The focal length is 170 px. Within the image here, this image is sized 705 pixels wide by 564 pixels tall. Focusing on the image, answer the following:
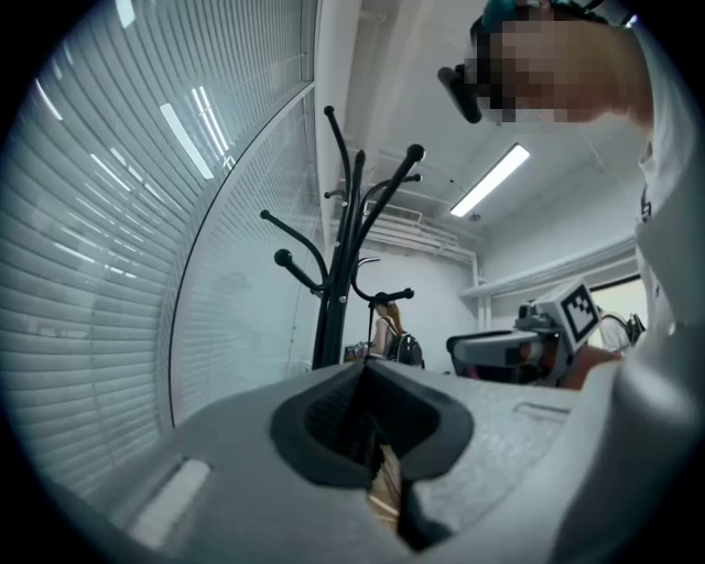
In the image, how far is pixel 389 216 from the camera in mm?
2685

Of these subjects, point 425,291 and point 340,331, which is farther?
point 425,291

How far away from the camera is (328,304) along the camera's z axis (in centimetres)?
29.8

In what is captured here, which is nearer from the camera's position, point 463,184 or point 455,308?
point 463,184

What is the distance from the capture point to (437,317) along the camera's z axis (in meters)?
3.111

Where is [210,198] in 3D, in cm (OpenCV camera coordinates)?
(-37.7, -21.8, 32.8)

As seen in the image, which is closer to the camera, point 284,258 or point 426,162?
point 284,258

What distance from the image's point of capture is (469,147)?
1.637 metres

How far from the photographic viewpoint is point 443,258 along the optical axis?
350.1 cm

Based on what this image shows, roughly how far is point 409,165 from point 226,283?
570 millimetres

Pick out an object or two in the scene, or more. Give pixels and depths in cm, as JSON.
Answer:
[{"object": "rack", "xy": [343, 255], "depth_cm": 30.6}]

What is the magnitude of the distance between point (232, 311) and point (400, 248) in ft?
10.926

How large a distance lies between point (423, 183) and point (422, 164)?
0.369 metres

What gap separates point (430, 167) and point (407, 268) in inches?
74.17

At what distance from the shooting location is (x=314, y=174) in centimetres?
125.8

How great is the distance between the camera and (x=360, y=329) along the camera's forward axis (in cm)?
280.5

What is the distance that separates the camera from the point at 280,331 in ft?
3.261

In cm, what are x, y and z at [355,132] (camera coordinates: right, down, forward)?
(0.4, -205.6, 183.7)
